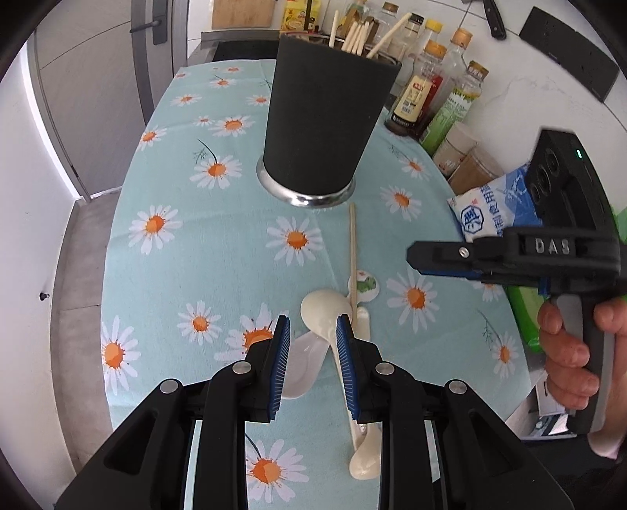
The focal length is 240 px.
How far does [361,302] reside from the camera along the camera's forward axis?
21.6 centimetres

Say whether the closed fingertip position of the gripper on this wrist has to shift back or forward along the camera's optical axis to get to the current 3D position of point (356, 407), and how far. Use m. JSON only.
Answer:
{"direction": "back", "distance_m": 0.062}

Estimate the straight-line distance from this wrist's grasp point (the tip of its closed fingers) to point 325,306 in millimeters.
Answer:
64

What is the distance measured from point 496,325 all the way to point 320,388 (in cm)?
23.6

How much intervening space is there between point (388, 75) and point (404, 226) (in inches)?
6.85

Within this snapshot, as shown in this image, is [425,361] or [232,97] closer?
[425,361]

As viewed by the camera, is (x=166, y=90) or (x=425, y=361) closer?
(x=425, y=361)

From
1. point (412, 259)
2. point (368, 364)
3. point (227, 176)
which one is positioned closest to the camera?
point (368, 364)

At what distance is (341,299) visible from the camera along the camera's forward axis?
204 mm

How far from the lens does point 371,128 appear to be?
0.199 meters

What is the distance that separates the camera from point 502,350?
0.730 feet

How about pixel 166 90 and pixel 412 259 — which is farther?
pixel 166 90

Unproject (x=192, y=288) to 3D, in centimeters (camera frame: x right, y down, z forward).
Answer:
(-10.5, 2.3, 18.8)

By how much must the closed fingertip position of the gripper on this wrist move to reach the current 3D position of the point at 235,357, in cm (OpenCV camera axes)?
(-6.2, 3.9, 4.1)

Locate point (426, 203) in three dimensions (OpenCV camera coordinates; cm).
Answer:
(15.6, -8.2, 30.5)

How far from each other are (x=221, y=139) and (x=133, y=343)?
0.892ft

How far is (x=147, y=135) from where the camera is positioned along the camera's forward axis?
0.879ft

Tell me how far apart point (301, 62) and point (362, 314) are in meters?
0.212

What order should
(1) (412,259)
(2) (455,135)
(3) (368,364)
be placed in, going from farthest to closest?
1. (2) (455,135)
2. (1) (412,259)
3. (3) (368,364)

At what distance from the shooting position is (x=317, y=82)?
0.469 feet

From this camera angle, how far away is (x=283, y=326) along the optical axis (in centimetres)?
11.1

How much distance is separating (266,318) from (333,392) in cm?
8.1

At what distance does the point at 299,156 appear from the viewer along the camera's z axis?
0.209m

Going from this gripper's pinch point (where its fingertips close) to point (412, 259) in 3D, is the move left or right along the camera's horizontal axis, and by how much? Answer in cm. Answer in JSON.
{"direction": "right", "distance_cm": 6.3}

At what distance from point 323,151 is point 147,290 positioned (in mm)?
201

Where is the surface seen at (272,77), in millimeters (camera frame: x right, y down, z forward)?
(-97, -420, 426)

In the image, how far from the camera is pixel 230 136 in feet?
0.956
